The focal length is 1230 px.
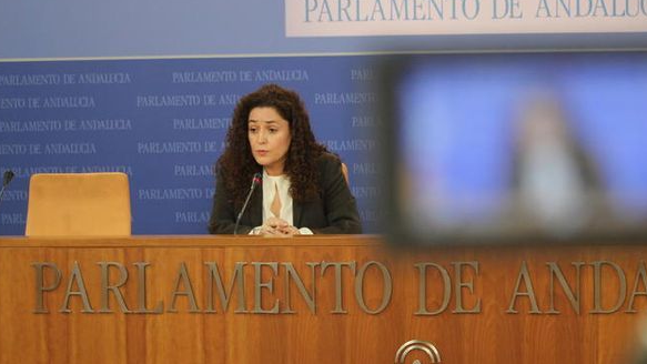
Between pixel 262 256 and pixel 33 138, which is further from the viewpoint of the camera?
pixel 33 138

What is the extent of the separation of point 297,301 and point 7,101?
12.6ft

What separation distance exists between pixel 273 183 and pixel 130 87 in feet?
6.66

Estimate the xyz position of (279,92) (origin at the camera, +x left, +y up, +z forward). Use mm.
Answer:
(177, 355, 4902)

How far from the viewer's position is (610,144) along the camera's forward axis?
1.78 metres

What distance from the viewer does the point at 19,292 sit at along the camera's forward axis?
335 cm

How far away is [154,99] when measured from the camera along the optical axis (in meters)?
6.60

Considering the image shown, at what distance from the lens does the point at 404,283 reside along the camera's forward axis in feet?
10.6

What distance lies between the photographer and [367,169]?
660cm

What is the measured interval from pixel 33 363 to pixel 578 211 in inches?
78.2

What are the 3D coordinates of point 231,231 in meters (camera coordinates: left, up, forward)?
(0.35, -0.19, 4.63)

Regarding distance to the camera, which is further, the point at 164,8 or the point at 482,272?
the point at 164,8

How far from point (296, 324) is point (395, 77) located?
1.56 meters

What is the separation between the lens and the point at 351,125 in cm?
656

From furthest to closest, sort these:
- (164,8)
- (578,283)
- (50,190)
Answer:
(164,8) → (50,190) → (578,283)

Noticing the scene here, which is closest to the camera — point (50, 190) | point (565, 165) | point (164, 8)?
point (565, 165)

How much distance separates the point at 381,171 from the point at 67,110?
503 centimetres

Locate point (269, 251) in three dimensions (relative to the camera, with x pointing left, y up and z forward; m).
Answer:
(0.14, -0.18, 3.28)

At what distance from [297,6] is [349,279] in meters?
3.48

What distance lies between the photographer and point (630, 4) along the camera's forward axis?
641 cm

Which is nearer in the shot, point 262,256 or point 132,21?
point 262,256

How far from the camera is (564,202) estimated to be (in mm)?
1772

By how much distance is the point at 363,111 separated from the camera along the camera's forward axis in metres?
6.61
